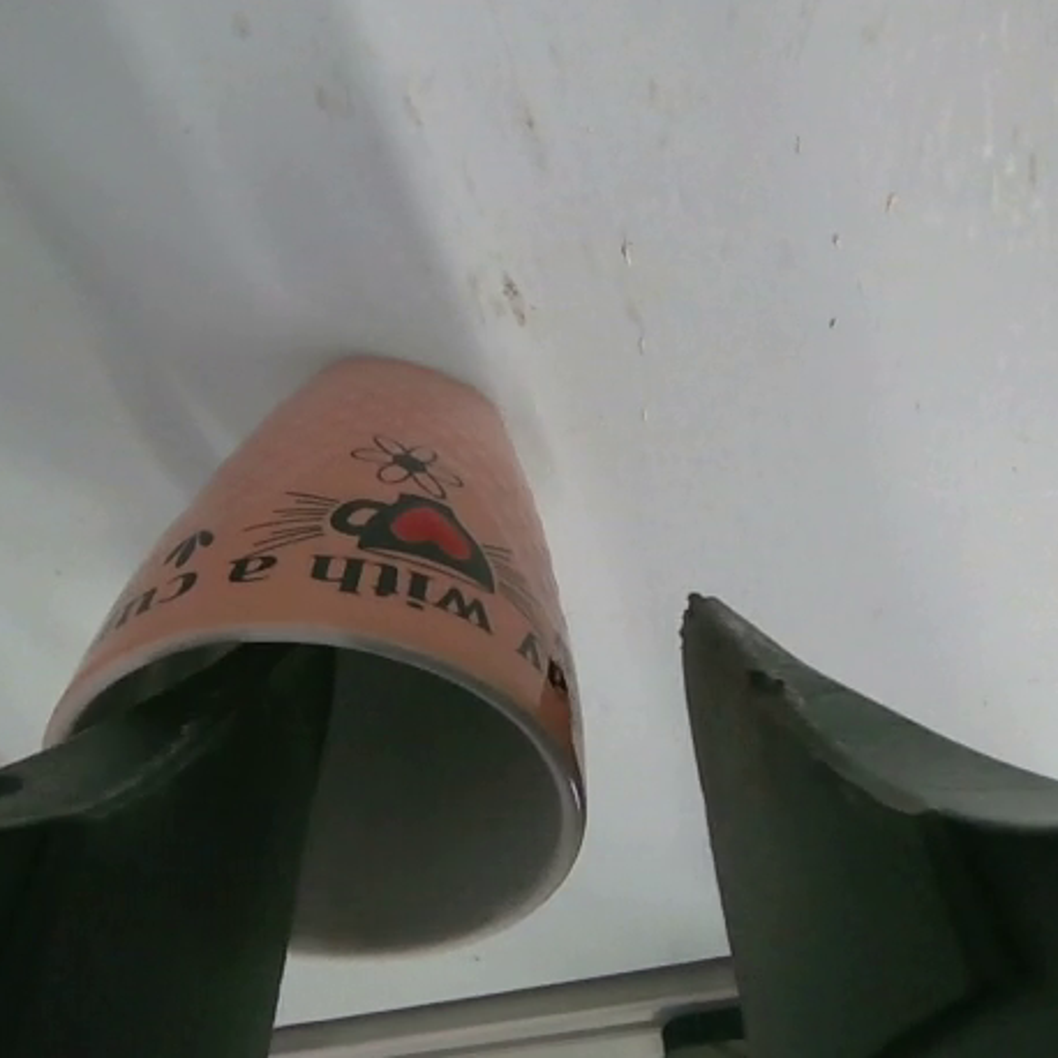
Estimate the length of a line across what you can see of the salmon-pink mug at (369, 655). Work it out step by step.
Real size ≈ 6.7 cm
Edges: (191, 506), (580, 833)
Size in the image = sqrt((580 - 191)^2 + (833 - 506)^2) = 508 px
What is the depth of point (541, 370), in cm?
17.3
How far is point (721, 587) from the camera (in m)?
0.204
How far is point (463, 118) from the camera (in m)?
0.147
